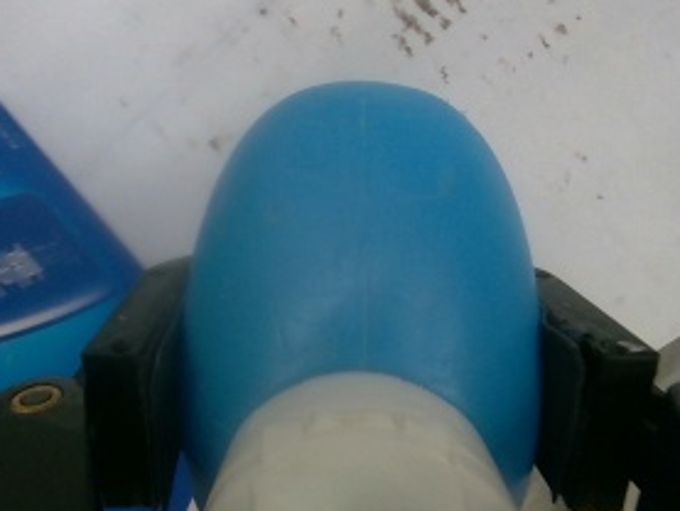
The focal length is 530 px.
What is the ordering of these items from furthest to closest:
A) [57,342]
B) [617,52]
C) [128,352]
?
[617,52], [57,342], [128,352]

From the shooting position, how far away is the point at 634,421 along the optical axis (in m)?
0.079

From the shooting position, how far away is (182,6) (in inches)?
11.28

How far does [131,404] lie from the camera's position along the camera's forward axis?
0.231ft

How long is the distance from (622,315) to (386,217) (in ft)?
0.955

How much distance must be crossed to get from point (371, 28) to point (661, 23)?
0.488 feet

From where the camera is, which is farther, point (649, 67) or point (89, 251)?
point (649, 67)

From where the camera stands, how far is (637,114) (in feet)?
0.988

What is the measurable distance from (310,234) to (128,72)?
26.2 cm

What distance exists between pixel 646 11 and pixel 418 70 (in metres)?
0.118

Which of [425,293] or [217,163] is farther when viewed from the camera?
[217,163]

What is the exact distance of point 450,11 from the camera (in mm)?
289

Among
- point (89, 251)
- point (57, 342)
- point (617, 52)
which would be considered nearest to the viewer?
point (57, 342)

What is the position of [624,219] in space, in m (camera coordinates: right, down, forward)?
(0.158, -0.020, 0.313)

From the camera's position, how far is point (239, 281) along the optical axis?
0.081 m

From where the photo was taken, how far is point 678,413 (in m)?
0.070

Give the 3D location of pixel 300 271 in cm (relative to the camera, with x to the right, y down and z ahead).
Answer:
(-0.6, 0.2, 7.9)

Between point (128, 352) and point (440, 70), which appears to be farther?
point (440, 70)

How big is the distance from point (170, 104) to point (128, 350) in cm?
25.7

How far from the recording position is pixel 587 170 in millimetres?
307

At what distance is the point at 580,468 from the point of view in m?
0.081

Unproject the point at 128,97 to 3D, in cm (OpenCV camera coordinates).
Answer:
(-12.2, -9.1, 29.6)

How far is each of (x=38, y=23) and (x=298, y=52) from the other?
0.491ft
